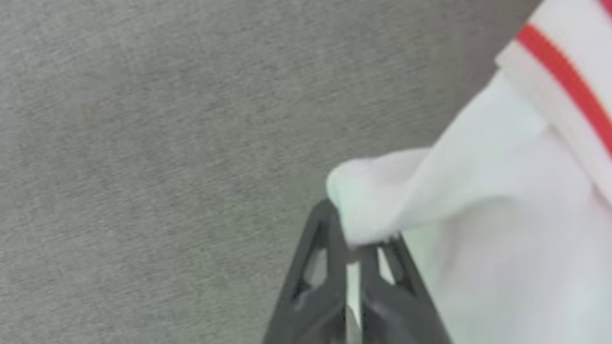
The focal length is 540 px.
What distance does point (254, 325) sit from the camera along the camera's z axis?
198 millimetres

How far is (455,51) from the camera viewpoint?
172mm

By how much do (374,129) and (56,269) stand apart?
0.136 m

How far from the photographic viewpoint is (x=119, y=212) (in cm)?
21.0

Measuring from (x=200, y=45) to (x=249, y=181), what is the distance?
2.10 inches

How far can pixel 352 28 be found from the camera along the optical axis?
0.181m

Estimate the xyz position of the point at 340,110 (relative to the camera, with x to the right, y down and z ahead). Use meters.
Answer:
(0.012, -0.021, 0.184)

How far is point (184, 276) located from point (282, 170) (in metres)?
0.054

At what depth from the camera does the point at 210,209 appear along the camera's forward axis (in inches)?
7.85

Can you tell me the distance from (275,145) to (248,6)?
2.03 inches

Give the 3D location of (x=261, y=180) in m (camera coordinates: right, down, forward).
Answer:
(-0.016, 0.003, 0.193)

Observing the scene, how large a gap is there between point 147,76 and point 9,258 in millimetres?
94

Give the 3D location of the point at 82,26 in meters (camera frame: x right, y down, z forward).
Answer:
(-0.086, -0.057, 0.211)

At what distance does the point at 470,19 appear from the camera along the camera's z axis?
0.558ft

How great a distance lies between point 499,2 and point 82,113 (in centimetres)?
15.9

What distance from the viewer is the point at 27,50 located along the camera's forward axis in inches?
8.59

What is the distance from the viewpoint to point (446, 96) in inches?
6.85

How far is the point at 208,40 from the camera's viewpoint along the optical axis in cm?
19.6
